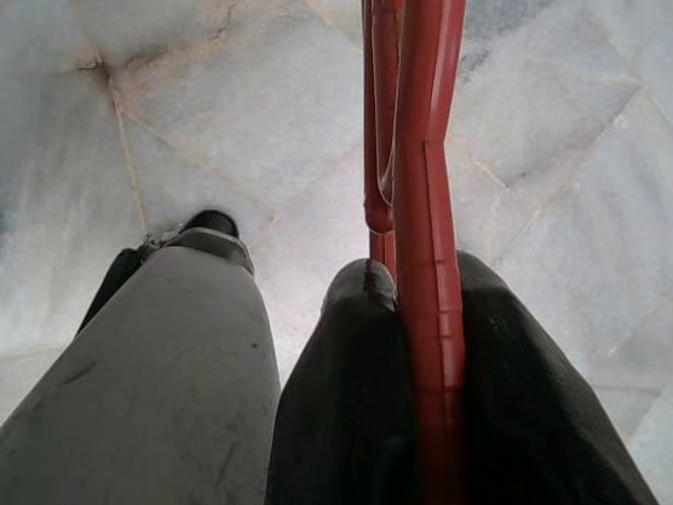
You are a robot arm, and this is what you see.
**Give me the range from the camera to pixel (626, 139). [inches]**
27.4 in

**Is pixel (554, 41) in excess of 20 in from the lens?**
yes

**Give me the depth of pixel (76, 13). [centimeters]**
53.3 cm

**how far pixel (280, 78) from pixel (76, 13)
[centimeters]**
23.5 cm

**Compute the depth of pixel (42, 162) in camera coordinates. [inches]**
21.6 in

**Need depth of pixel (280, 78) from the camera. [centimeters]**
58.6 cm

